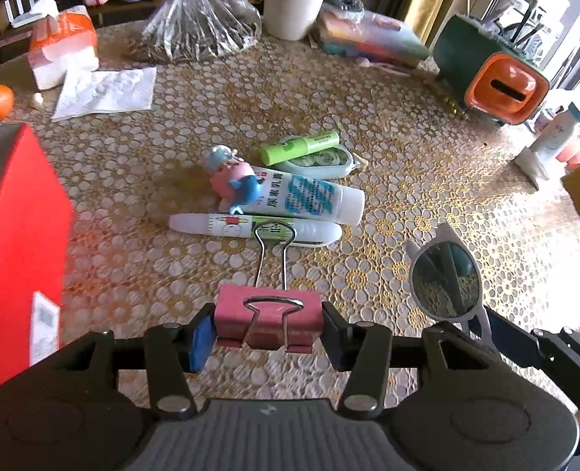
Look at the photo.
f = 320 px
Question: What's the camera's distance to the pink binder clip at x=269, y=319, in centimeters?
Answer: 12.4

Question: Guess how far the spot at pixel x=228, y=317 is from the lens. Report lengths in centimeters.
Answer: 12.2

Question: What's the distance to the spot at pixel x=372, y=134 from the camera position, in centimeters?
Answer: 37.0

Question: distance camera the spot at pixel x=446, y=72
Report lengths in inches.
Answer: 18.3

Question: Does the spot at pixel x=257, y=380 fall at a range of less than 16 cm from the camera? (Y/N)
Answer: N

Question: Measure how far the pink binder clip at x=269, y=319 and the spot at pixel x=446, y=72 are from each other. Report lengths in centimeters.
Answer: 55.0

